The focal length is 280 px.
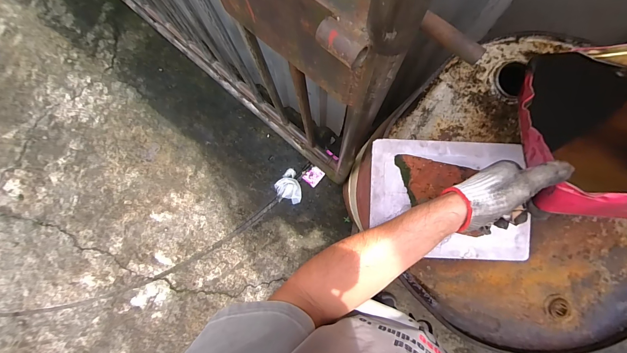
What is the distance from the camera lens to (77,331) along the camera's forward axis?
1.539m

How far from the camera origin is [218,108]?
1644 millimetres

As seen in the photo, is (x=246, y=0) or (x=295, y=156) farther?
(x=295, y=156)

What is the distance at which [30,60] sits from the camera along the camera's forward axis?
184.4 cm

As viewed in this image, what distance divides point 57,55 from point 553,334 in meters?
2.672

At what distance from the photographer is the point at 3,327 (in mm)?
1579

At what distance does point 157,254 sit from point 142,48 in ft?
4.151

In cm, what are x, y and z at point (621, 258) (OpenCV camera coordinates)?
(56.7, 15.1, 51.8)

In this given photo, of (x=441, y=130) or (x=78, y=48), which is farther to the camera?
(x=78, y=48)

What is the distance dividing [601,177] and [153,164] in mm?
1836

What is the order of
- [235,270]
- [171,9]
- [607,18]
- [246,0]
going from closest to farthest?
1. [246,0]
2. [607,18]
3. [171,9]
4. [235,270]

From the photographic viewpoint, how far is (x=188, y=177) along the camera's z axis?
1599 mm

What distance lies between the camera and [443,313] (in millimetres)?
524

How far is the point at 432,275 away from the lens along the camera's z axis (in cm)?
52.5

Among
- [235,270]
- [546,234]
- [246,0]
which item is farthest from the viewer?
[235,270]

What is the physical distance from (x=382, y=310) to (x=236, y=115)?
1411mm

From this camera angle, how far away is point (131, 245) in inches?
62.20

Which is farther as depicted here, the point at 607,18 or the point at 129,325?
the point at 129,325

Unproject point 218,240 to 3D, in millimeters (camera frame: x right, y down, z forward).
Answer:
(-519, 350, 1541)

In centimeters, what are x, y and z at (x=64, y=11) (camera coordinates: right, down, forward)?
(-165.8, -110.0, 187.6)

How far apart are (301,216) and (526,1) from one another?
1.224 meters

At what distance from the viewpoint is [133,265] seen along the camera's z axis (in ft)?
5.116

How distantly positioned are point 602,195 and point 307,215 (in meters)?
1.267
